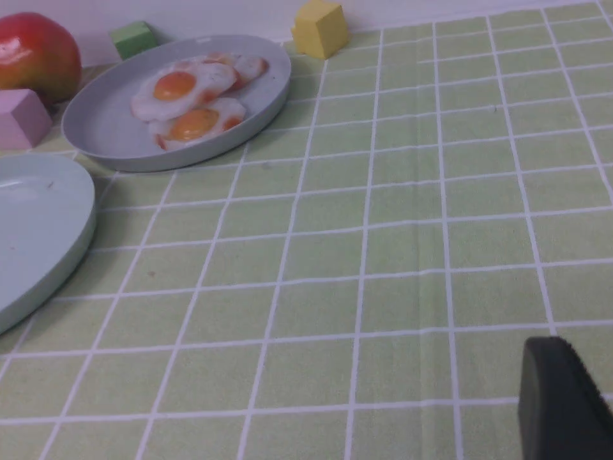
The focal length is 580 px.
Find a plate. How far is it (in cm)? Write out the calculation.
Pixel: (102, 130)
Opposite edges: (67, 139), (290, 69)
Size in pixels = √((290 - 67)² + (139 - 69)²) = 234 px
Real size ≈ 18.2 cm
Distance = focal length · real size / size in pixels = 580 · 18.2 / 234 = 45.1 cm
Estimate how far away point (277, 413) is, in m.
0.267
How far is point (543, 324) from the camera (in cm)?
27.9
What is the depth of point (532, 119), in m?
0.401
